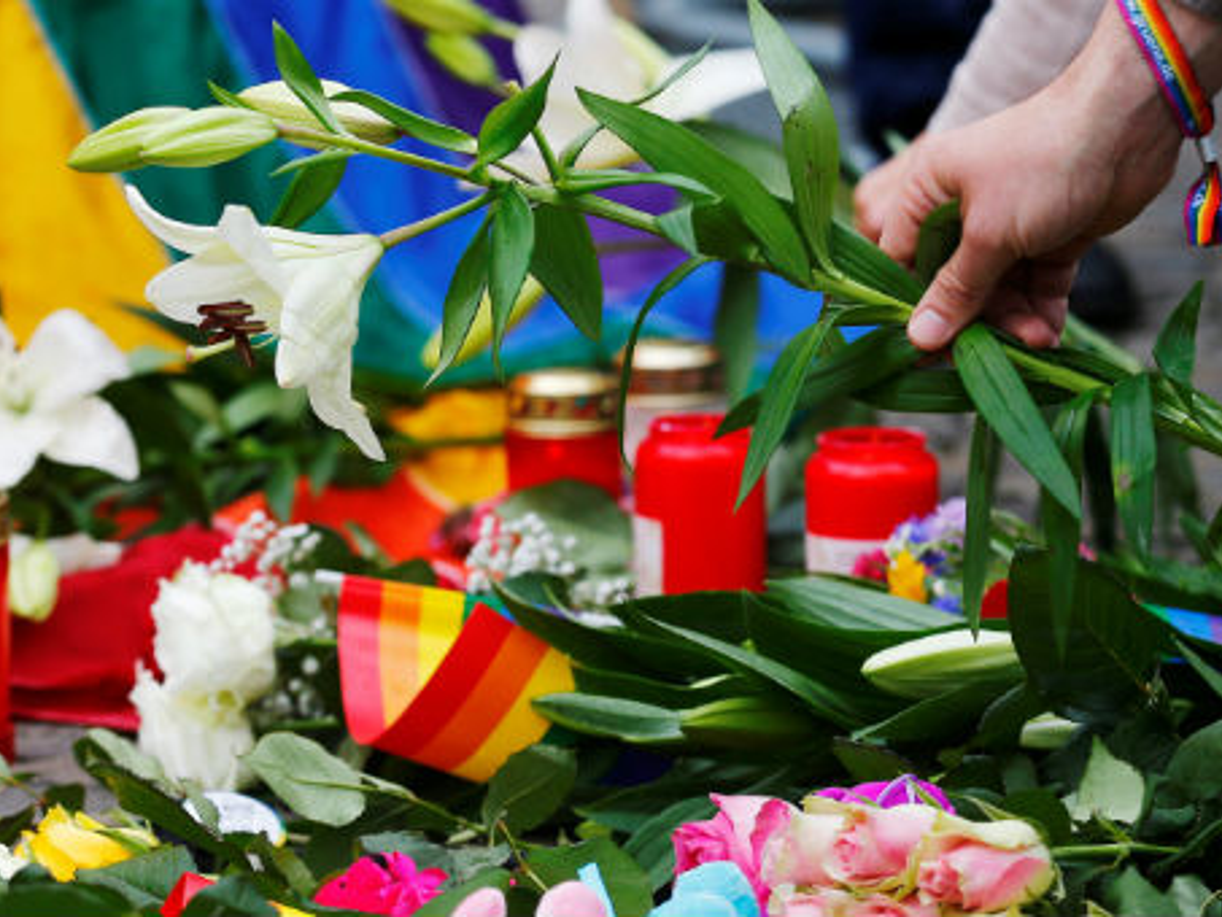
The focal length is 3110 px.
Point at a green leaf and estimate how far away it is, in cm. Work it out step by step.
Location: (708, 173)
Opposite edges: (578, 90), (807, 260)
Apparent size = sqrt((807 - 578)^2 + (260 - 90)^2) = 285 px
True size ≈ 11.8 cm
Depth = focal length * true size / apparent size = 3110 * 11.8 / 285 = 128.8 cm
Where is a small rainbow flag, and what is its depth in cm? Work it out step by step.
Location: (441, 675)
Opposite edges: (341, 627), (546, 726)
Apparent size = sqrt((546 - 341)^2 + (726 - 627)^2) = 228 px
True size ≈ 10.7 cm
Depth = focal length * true size / apparent size = 3110 * 10.7 / 228 = 146.0 cm
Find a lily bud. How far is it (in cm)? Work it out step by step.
Location: (303, 114)
Opposite edges: (238, 93), (397, 130)
Apparent size = sqrt((397 - 238)^2 + (130 - 93)^2) = 163 px
True size ≈ 6.6 cm
Depth = focal length * true size / apparent size = 3110 * 6.6 / 163 = 125.9 cm
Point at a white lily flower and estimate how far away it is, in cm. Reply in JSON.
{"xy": [1, 392], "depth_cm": 174.6}
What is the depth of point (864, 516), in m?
1.551
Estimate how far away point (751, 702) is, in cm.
138.7
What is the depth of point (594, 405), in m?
1.818
